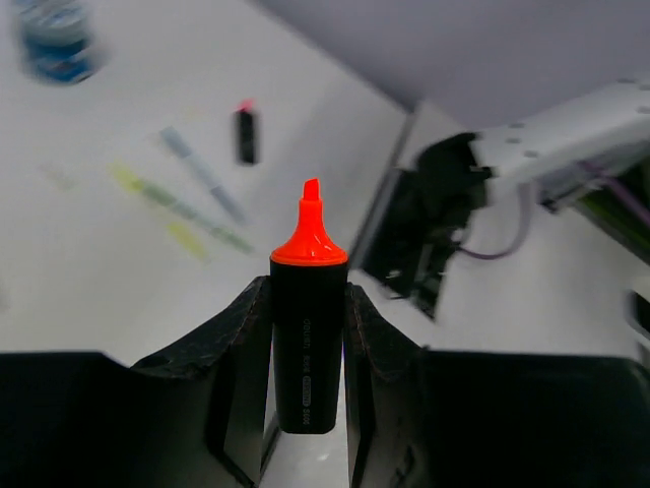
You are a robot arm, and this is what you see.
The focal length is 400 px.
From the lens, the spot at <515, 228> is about 65.3 cm away.
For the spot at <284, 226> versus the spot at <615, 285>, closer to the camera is the spot at <284, 226>.
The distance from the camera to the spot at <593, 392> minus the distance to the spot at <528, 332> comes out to -52.2 cm.
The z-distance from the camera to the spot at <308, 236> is 13.9 cm.
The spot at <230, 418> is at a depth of 7.1 cm.
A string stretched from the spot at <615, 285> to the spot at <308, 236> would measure 76.9 cm.
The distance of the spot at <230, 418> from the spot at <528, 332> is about 57.6 cm.
